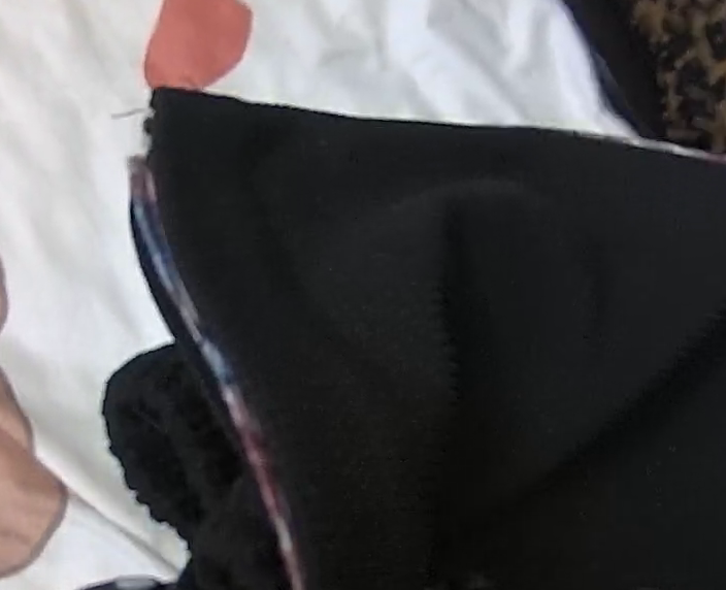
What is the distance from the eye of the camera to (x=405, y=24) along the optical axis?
1.249 feet

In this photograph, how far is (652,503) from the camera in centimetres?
15.7

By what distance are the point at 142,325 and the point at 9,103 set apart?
0.125 metres

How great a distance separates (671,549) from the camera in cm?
15.8

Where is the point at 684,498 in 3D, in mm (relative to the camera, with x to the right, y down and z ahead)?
(75, 45, 159)

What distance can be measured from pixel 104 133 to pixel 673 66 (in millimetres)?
284

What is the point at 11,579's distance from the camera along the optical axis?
24.9 centimetres

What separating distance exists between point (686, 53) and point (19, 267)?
0.336 meters

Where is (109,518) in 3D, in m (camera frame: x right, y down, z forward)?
(-0.096, 0.084, 0.267)

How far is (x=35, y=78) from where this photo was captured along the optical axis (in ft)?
1.051

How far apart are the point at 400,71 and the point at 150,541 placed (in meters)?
0.255

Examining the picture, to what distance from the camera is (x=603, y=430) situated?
0.155 m

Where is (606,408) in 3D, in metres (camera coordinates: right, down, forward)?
(0.053, 0.024, 0.156)

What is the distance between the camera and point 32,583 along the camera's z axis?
25.1 centimetres

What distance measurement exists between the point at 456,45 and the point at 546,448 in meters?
0.286

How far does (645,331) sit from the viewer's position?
0.161 metres

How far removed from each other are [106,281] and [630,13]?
0.296m

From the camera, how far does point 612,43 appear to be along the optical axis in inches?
15.35
